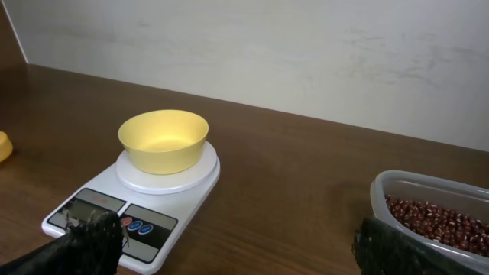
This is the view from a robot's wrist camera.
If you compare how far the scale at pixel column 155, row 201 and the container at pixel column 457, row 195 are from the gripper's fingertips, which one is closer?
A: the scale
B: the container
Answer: A
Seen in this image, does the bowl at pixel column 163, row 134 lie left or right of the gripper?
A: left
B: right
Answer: A
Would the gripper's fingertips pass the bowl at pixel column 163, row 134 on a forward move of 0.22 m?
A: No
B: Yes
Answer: A
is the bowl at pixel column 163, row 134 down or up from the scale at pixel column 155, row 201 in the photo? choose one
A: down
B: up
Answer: B
